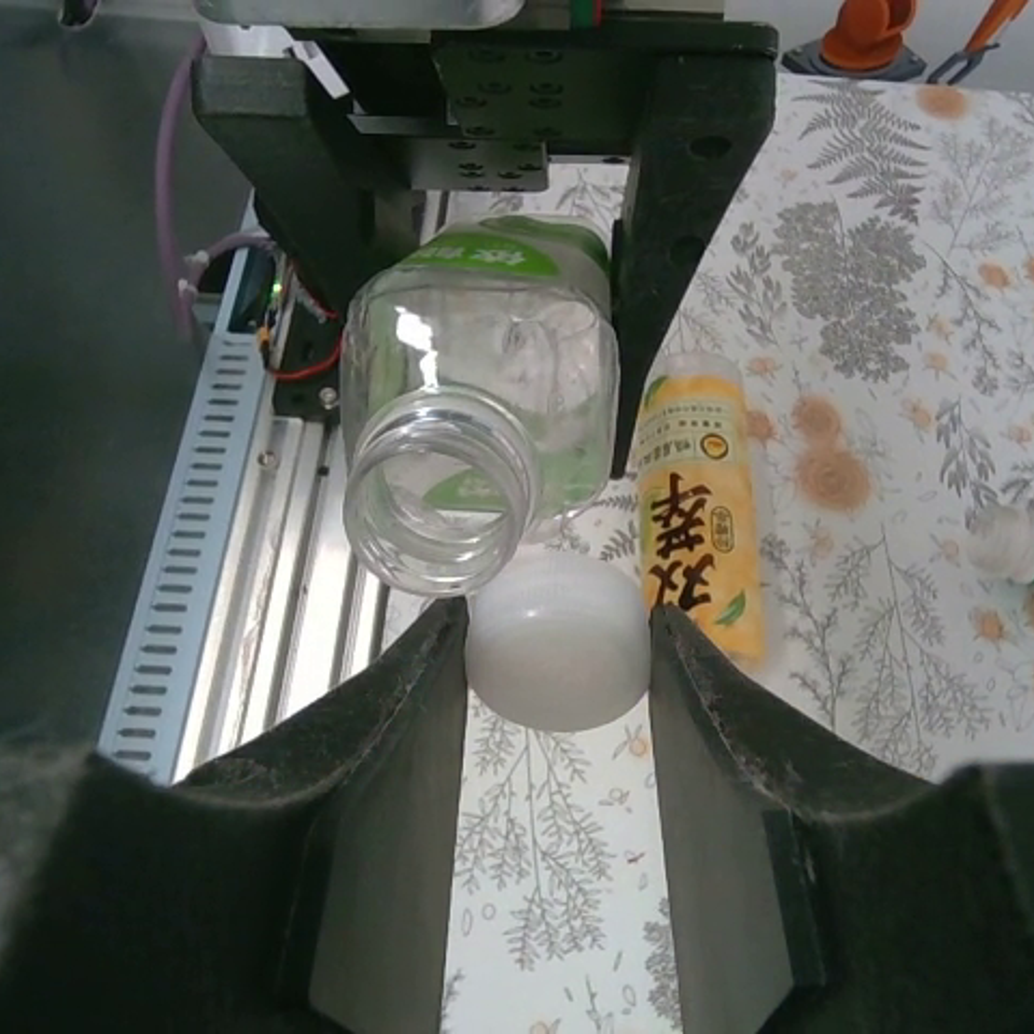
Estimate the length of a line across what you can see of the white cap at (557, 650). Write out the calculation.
Physical size ≈ 3.1 cm
Endpoints: (557, 550), (557, 731)
Apparent size = 731 - 550 = 181 px
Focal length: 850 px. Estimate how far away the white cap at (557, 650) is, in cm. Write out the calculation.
Depth = focal length * physical size / apparent size = 850 * 3.1 / 181 = 14.6 cm
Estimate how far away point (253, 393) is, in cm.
51.7
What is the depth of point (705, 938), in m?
0.088
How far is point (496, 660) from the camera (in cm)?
13.8
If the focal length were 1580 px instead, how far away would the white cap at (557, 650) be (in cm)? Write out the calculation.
Depth = focal length * physical size / apparent size = 1580 * 3.1 / 181 = 27.1 cm
